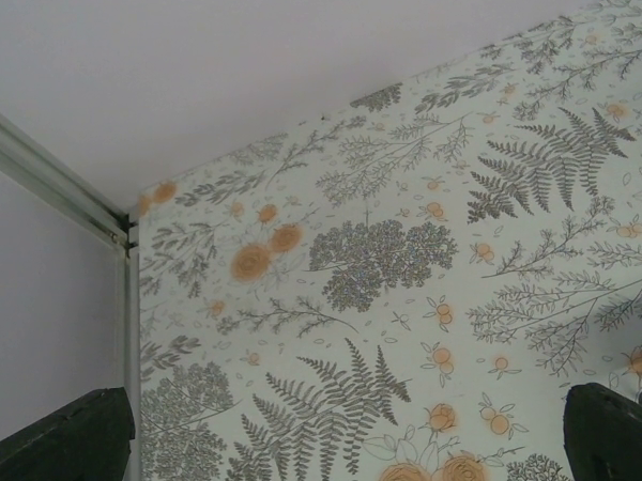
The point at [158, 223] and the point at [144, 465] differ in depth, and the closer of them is the point at [144, 465].
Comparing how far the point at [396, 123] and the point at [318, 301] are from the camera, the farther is the point at [396, 123].
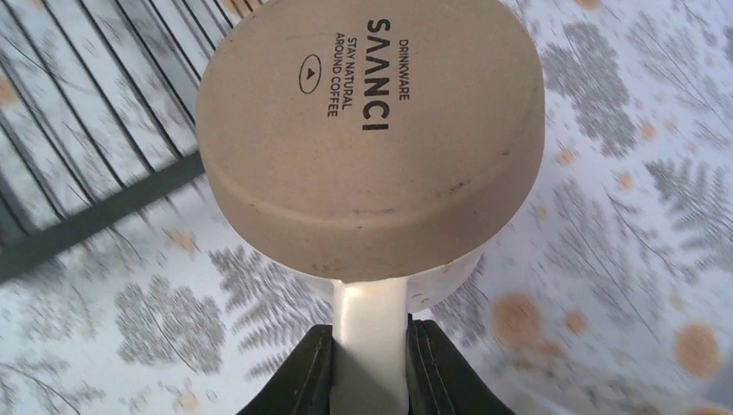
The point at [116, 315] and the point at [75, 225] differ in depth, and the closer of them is the point at [75, 225].
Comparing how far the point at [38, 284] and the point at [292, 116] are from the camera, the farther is the point at [38, 284].
